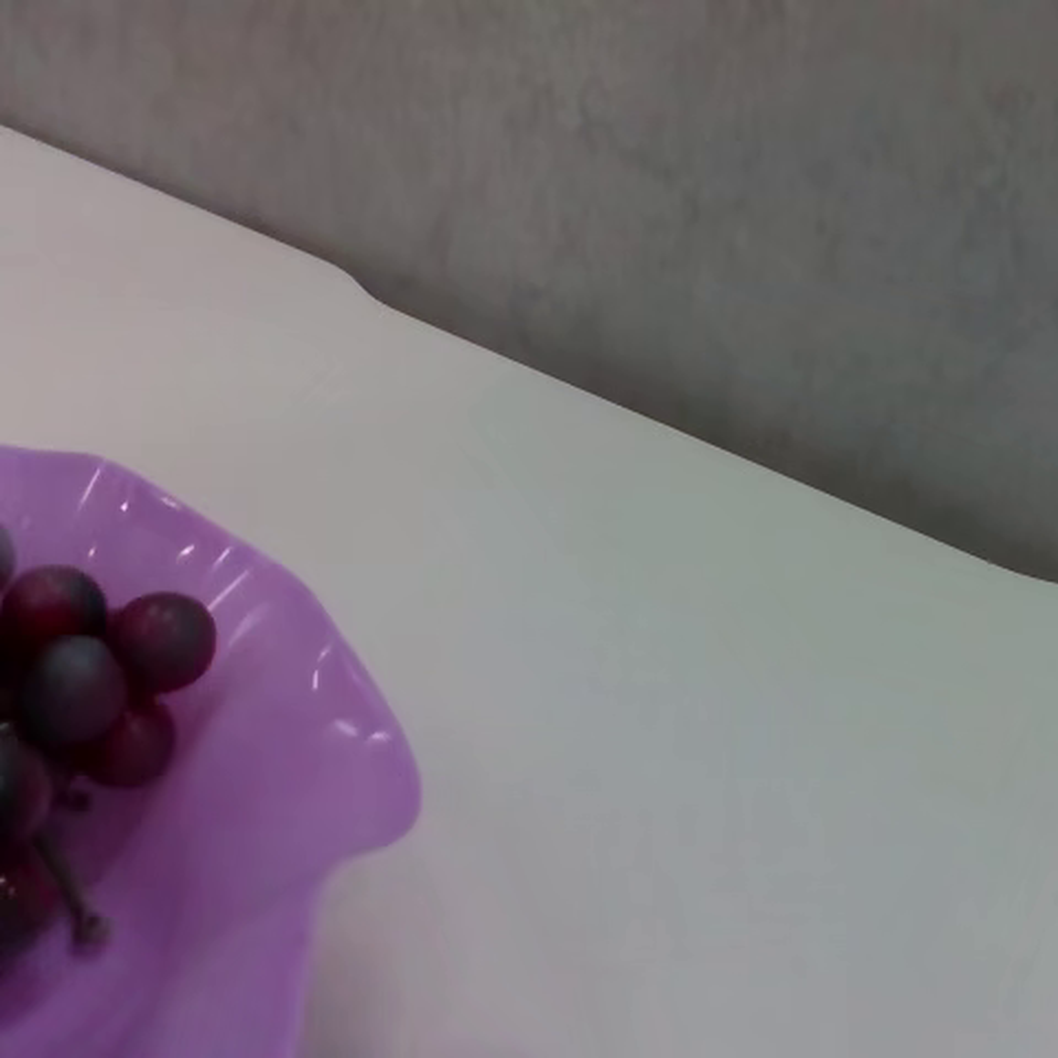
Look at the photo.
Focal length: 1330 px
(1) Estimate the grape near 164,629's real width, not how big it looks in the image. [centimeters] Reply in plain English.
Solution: The width across the grape near 164,629 works out to 1.8 cm.
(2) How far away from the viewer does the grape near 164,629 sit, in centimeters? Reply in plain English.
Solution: The distance from the camera to the grape near 164,629 is 24.6 cm.
